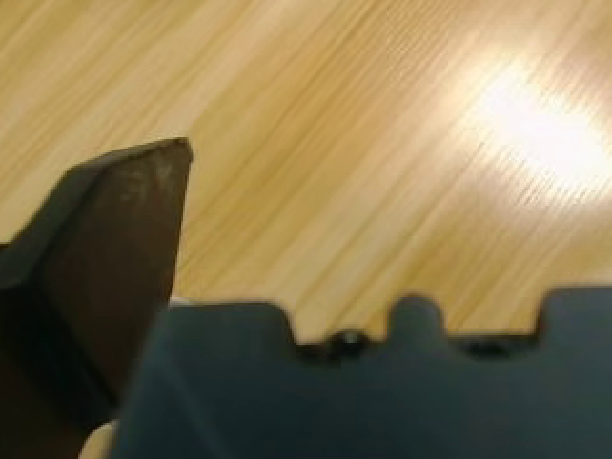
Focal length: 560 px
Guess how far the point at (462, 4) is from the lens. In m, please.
Around 0.285 m.
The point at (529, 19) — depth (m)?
That's 0.282 m.
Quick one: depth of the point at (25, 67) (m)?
0.301 m or so.
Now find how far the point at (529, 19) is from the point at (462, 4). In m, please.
That's roughly 0.037 m.
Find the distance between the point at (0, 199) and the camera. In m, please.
Depth: 0.302 m.
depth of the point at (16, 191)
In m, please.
Close to 0.302 m.
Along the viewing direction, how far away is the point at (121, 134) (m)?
The depth is 0.298 m.
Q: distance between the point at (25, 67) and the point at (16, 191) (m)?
About 0.062 m apart.
